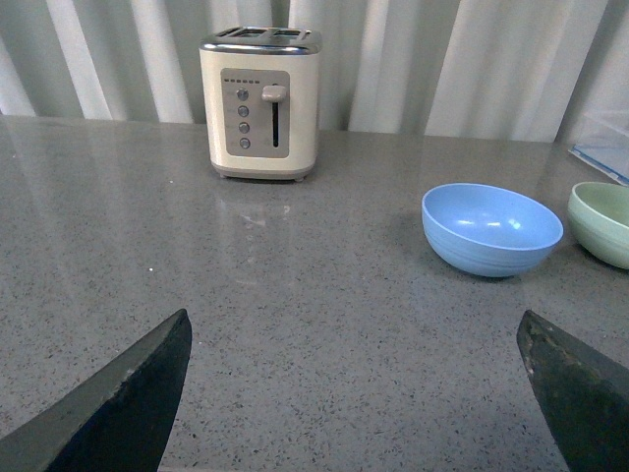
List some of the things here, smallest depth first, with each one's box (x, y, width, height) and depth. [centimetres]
1. light green bowl: [568, 182, 61, 87], 39.2 cm
2. blue bowl: [422, 183, 141, 94], 44.1 cm
3. cream toaster: [200, 27, 121, 154], 47.6 cm
4. clear plastic container: [571, 110, 58, 76], 68.6 cm
5. white curtain: [0, 0, 629, 142], 73.4 cm

